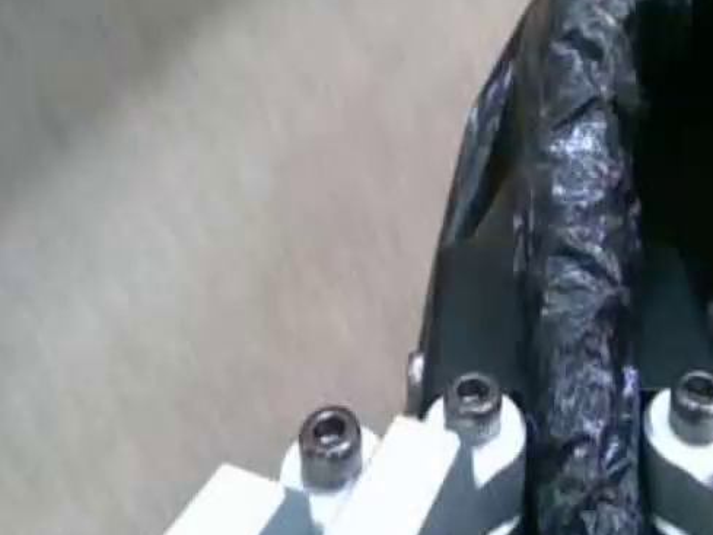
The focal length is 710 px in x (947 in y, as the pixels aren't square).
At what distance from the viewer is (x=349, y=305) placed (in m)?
0.446

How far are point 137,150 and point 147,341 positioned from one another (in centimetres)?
10.2

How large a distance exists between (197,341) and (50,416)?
7.7 centimetres

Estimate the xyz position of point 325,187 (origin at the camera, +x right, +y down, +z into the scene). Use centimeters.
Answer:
(-1.8, -3.9, 47.1)

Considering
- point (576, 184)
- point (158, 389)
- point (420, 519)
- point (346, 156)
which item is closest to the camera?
point (420, 519)

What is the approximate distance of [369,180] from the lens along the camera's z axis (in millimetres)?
476

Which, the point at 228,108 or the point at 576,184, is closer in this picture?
the point at 576,184

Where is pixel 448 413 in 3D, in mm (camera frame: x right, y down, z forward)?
(12, 14, 93)

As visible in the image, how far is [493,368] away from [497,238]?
0.019 metres

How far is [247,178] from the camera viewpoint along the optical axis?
1.533ft

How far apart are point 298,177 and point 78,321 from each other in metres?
0.140

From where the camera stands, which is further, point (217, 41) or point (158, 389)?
point (217, 41)

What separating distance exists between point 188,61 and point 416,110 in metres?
0.153

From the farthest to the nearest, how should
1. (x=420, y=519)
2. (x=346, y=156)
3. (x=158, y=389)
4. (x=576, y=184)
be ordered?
(x=346, y=156)
(x=158, y=389)
(x=576, y=184)
(x=420, y=519)

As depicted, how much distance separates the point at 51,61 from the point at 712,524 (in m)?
0.484

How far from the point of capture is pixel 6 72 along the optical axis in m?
0.495

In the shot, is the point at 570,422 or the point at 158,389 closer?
the point at 570,422

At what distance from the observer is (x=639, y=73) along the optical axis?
0.104 metres

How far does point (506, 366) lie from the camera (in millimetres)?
100

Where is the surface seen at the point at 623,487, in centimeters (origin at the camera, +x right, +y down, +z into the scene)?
(3.4, 2.1, 8.8)

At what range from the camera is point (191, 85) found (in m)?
0.490

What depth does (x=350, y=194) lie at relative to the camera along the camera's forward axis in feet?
1.543

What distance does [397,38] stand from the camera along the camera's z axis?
516mm
